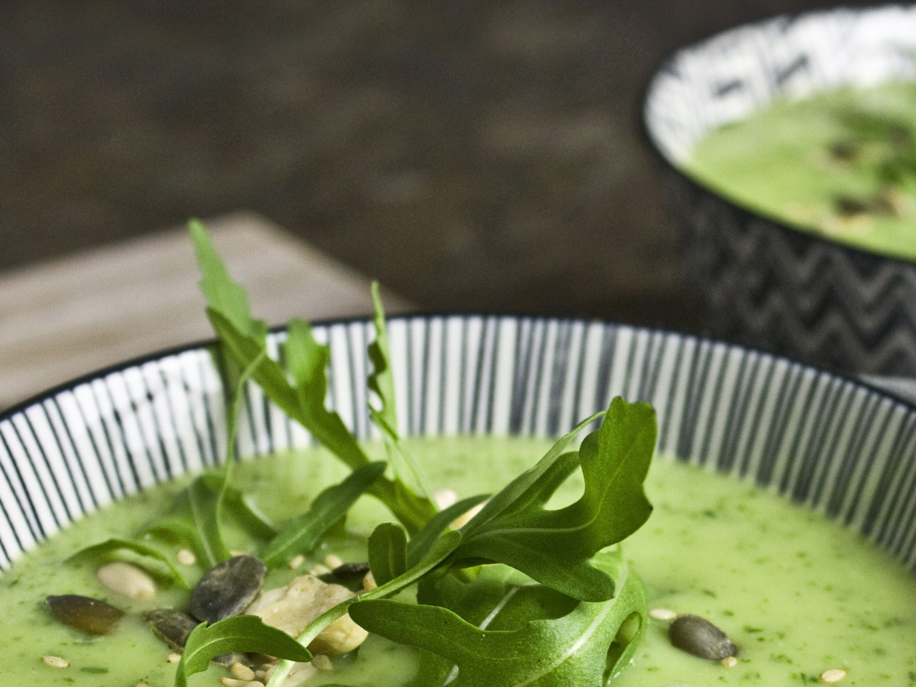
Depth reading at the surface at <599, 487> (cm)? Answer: about 30.0cm
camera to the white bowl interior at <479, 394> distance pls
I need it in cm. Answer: about 37.4cm
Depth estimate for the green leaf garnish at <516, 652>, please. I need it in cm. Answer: about 30.0cm
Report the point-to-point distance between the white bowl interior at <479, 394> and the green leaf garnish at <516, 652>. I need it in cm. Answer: about 8.3cm
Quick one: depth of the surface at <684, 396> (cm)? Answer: about 37.1cm
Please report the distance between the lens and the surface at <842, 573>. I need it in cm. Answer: about 34.6cm
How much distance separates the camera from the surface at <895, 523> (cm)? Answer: about 35.1cm
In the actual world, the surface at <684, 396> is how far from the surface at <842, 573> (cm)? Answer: about 4.1cm
